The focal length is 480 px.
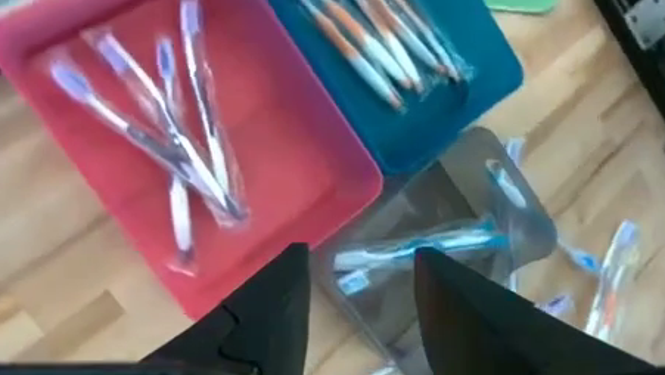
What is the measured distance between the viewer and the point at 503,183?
445 millimetres

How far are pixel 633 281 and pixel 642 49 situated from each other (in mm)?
286

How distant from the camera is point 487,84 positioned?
1.592 ft

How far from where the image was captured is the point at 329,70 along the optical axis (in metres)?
0.454

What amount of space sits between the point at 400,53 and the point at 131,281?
12.67 inches

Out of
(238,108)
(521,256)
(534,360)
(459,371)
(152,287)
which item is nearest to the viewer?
(534,360)

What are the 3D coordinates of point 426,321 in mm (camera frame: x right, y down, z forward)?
(19, 27, 98)

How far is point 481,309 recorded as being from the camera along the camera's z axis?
0.246ft

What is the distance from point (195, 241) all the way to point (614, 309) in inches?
18.68

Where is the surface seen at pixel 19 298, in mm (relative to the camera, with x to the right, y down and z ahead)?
(-228, 81, 340)

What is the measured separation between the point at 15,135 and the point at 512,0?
20.47 inches

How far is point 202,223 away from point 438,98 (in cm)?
26.8

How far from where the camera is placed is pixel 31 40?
0.333m

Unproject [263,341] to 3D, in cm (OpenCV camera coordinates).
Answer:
(-0.9, 2.0, 6.3)

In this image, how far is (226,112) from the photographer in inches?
16.20

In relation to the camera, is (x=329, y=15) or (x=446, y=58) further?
(x=446, y=58)

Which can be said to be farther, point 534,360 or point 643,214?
point 643,214

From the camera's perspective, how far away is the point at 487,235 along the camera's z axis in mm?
462

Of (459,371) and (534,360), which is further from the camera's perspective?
(459,371)

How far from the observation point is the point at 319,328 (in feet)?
1.393

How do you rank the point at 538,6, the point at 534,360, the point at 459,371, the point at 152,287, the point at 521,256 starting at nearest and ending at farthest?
1. the point at 534,360
2. the point at 459,371
3. the point at 152,287
4. the point at 521,256
5. the point at 538,6

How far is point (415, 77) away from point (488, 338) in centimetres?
43.4

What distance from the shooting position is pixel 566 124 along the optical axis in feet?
1.854
